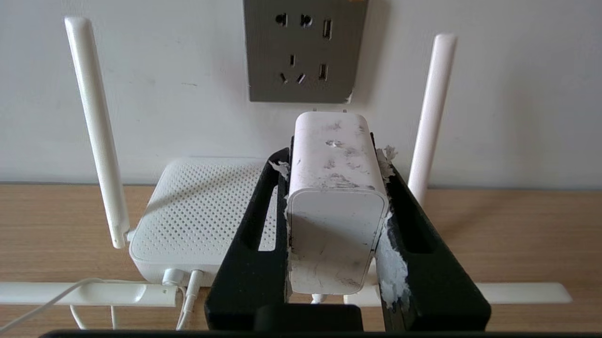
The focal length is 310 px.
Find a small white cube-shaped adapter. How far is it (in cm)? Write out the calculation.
Position in the image: (337, 207)
Opposite edges: (287, 201), (388, 205)
Size in the image = sqrt((388 - 287)^2 + (205 - 201)^2) = 101 px
True size ≈ 2.9 cm
Distance = focal length * true size / size in the image = 310 * 2.9 / 101 = 8.9 cm
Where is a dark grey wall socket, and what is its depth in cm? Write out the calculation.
Position in the image: (302, 32)
Opposite edges: (247, 51), (359, 51)
Size in the image = 359 - 247 = 112 px
True size ≈ 8.3 cm
Distance = focal length * true size / size in the image = 310 * 8.3 / 112 = 23.0 cm
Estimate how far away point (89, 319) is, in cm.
23.3
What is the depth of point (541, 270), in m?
0.27
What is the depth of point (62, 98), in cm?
25.2
